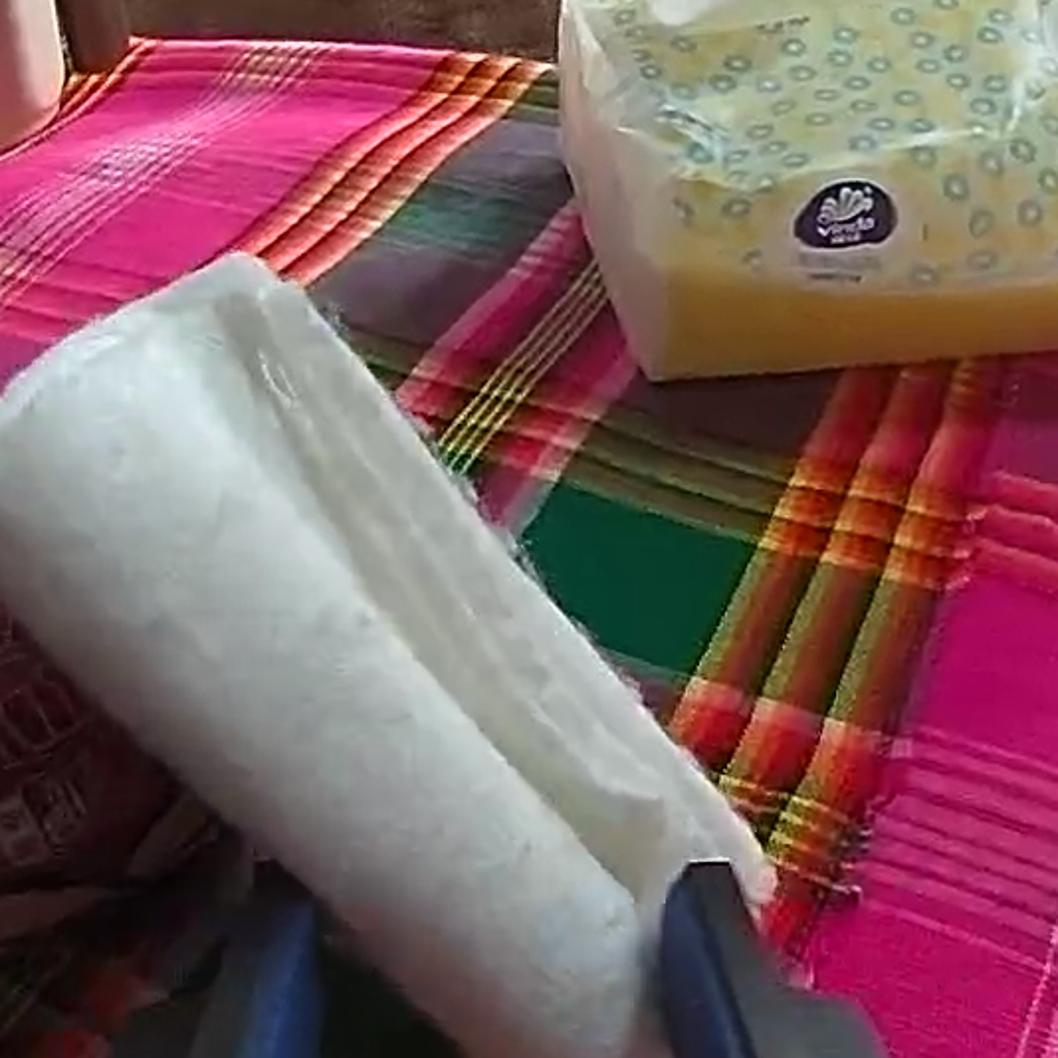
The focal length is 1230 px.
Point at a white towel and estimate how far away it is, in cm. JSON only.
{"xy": [193, 498], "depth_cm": 10.7}
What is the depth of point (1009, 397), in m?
0.215
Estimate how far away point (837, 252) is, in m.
0.197
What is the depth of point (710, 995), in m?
0.095
